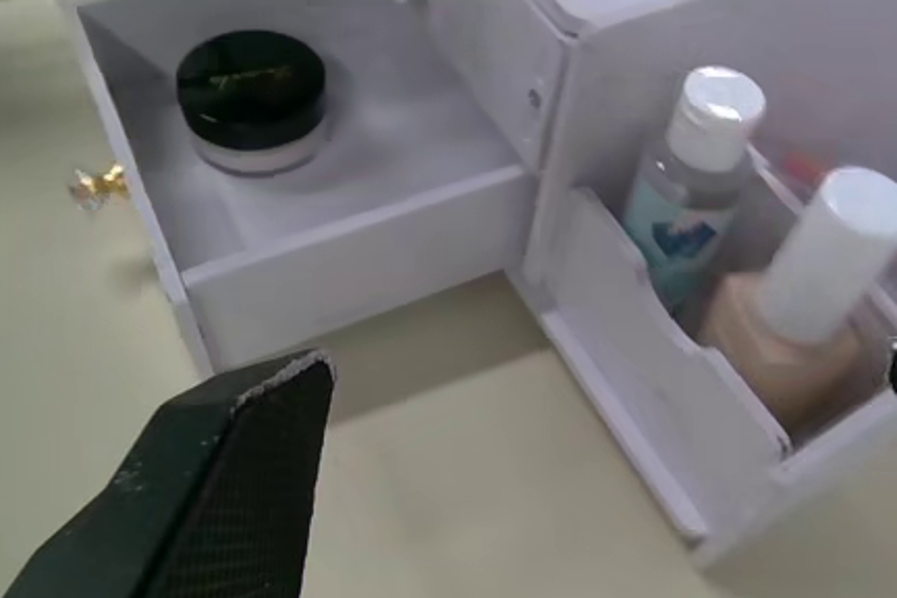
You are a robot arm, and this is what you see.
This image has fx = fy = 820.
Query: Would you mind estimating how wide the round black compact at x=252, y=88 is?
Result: Around 2.0 in
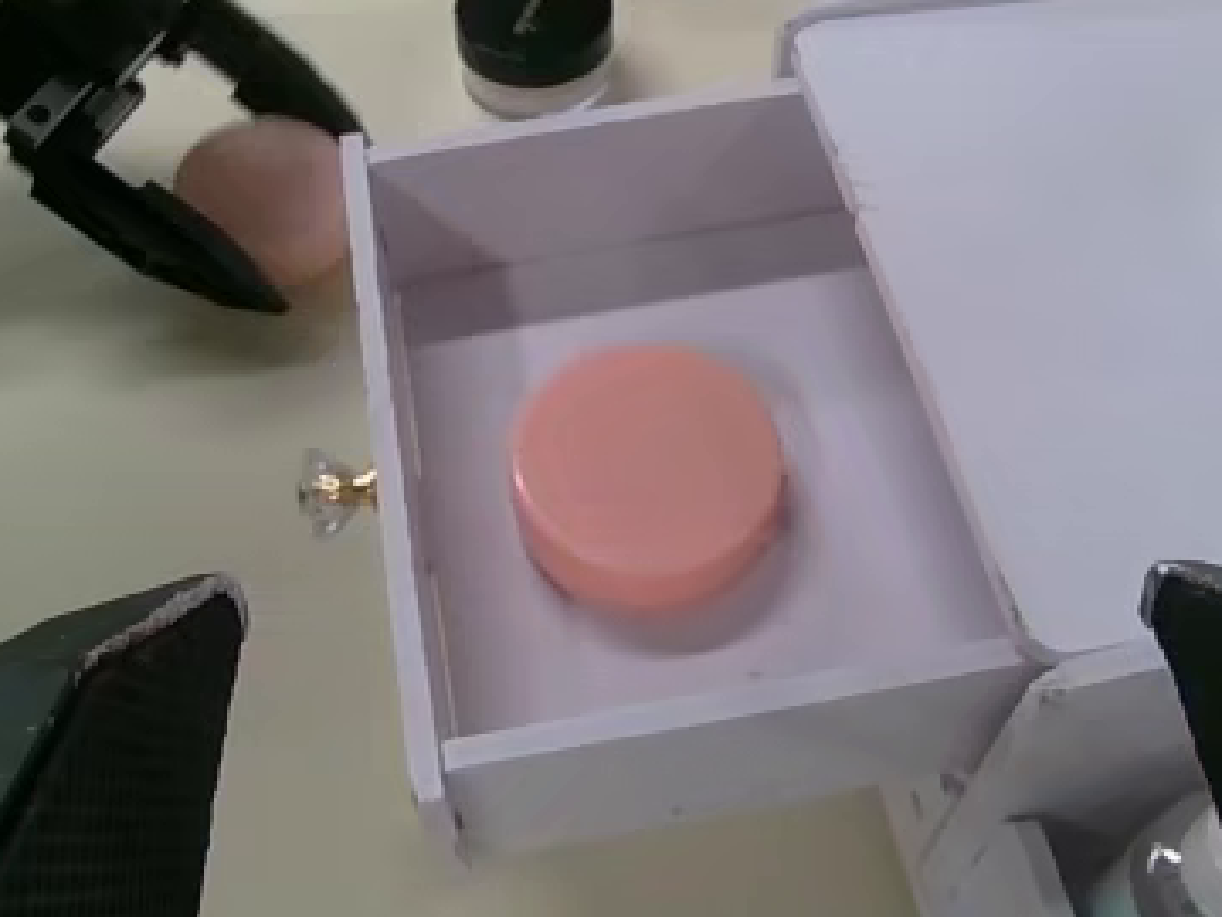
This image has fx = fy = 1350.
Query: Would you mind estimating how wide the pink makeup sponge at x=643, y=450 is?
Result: Around 2.1 in
